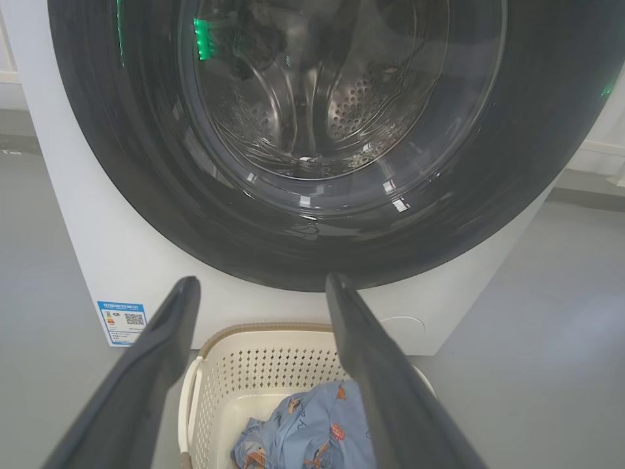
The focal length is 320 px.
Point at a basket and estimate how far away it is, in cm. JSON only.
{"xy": [264, 362], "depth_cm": 48.8}
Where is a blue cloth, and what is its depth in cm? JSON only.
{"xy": [314, 435], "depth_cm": 35.8}
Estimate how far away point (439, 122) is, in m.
0.343
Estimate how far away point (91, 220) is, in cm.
37.6
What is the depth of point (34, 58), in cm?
27.3
